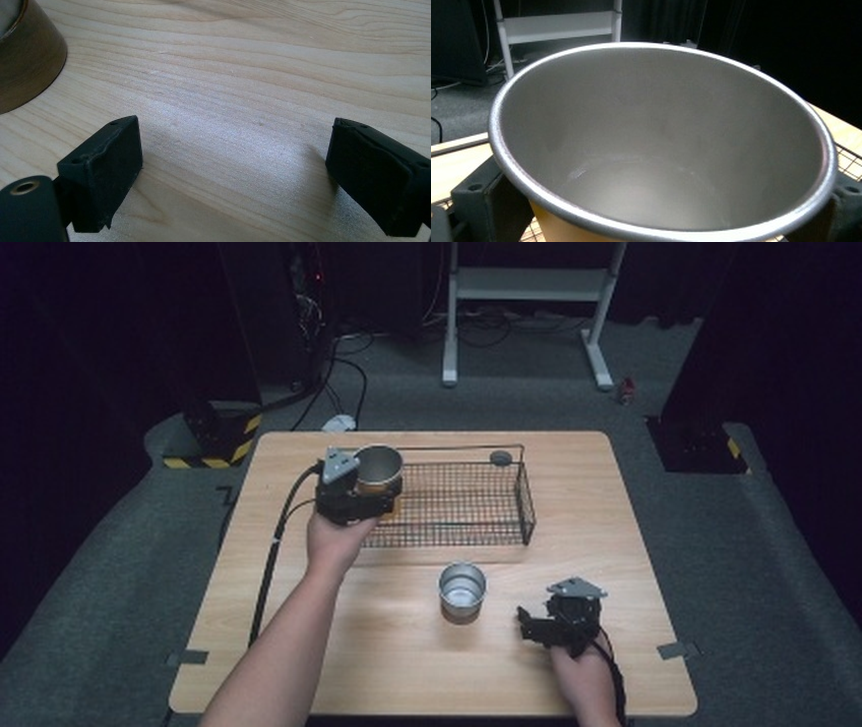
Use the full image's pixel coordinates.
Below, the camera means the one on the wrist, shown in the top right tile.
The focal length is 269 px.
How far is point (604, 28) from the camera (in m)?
1.784
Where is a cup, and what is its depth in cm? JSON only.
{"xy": [653, 173], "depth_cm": 12.2}
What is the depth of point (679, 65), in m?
0.091
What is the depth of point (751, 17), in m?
1.292
